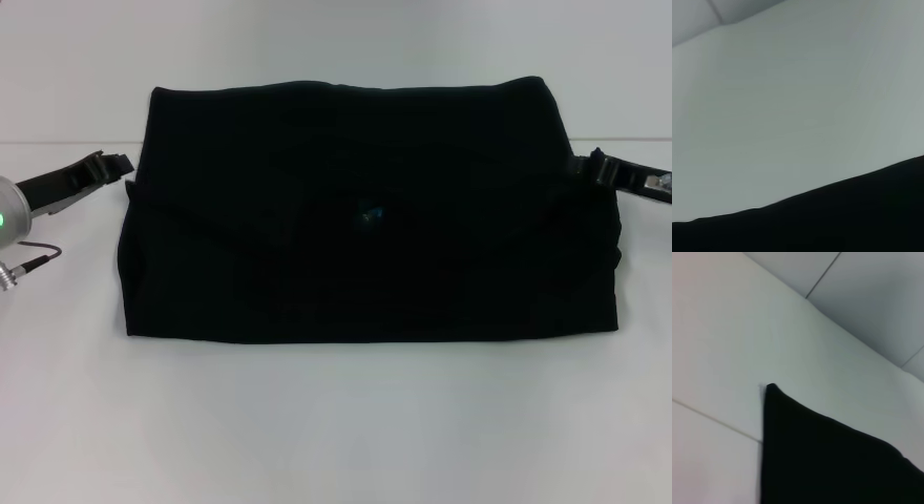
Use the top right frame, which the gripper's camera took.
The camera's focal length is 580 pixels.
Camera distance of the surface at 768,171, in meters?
0.517 meters
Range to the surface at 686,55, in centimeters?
91.9 centimeters
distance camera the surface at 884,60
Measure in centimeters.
56.9 centimeters
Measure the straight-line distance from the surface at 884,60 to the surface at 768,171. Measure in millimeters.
159 millimeters
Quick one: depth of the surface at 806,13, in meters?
0.797 meters
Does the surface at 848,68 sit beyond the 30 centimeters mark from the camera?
yes
